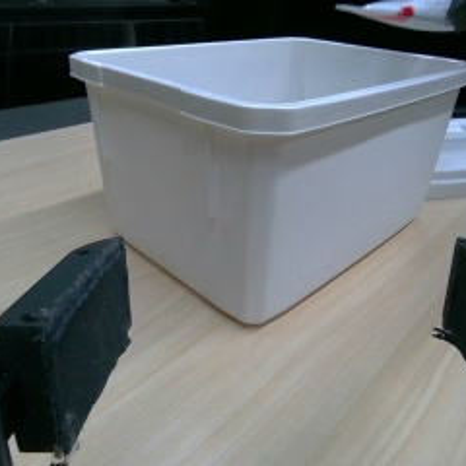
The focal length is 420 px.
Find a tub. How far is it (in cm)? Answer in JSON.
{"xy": [265, 175], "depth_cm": 19.7}
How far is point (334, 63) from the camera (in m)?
0.379
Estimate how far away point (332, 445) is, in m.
0.185
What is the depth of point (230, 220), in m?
0.218
